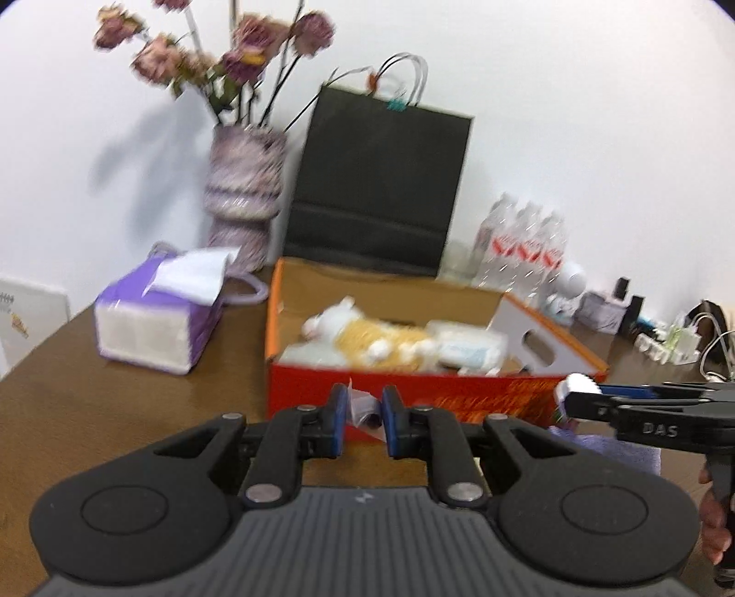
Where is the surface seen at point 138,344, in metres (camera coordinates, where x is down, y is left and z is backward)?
(0.032, 0.202, -0.258)

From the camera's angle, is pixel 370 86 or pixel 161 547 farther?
pixel 370 86

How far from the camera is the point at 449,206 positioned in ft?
1.707

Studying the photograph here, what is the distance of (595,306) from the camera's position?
697 millimetres

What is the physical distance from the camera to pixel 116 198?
56.4 centimetres

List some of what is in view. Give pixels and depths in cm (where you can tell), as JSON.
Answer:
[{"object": "red cardboard box", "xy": [413, 391], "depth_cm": 23.2}, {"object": "purple tissue pack", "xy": [155, 316], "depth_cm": 25.1}, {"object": "vase", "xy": [243, 193], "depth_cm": 48.1}, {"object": "black bag", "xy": [377, 183], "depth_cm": 51.2}, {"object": "small clear plastic packet", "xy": [362, 408]}]

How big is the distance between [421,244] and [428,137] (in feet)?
0.574

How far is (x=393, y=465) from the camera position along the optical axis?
23.5 centimetres

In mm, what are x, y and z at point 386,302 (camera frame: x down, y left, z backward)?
(-8, -27, -456)

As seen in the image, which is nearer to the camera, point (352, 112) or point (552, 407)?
point (552, 407)

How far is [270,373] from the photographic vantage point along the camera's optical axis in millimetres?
208

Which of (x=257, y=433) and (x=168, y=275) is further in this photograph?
(x=168, y=275)

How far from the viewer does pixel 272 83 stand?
0.519 m

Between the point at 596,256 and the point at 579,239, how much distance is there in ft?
0.252

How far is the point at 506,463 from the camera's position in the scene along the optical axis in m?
0.072

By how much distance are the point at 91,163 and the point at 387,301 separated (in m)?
0.710

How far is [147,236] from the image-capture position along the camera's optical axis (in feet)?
1.983

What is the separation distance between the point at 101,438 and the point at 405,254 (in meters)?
0.485
